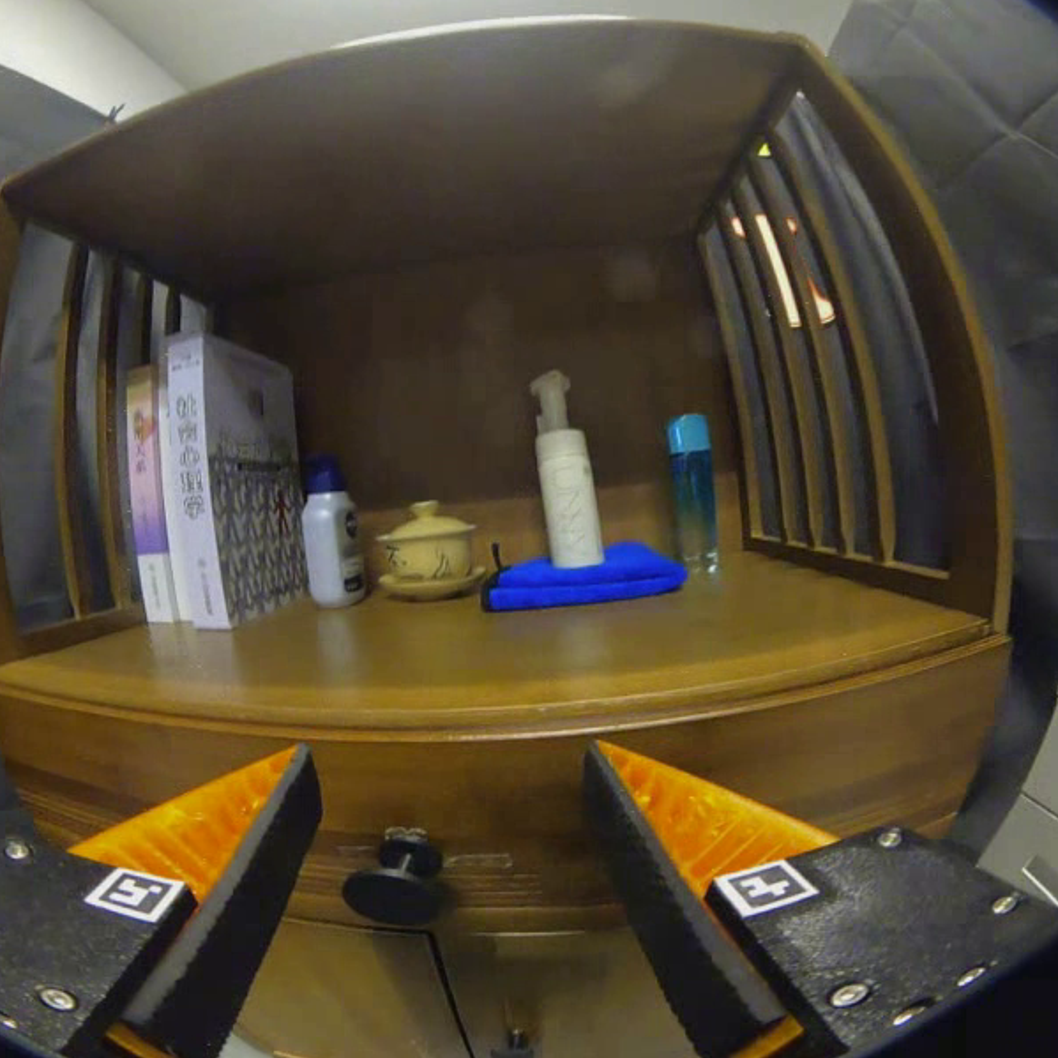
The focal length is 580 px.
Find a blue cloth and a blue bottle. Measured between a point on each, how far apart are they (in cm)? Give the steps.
Blue cloth: pixel (636, 571), depth: about 38.1 cm
Blue bottle: pixel (684, 435), depth: about 44.0 cm
Difference across the image: about 13.4 cm
Depth difference = 44.0 - 38.1 = 5.9 cm
Straight-line distance = sqrt(difference across the image^2 + depth difference^2) = sqrt(13.4^2 + 5.9^2) = 14.6 cm
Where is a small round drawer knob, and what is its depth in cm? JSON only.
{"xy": [394, 894], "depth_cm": 16.6}
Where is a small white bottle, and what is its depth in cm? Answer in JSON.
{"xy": [331, 518], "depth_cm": 45.3}
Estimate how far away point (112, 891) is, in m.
0.060
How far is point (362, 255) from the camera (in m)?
0.521
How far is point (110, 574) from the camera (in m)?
0.406
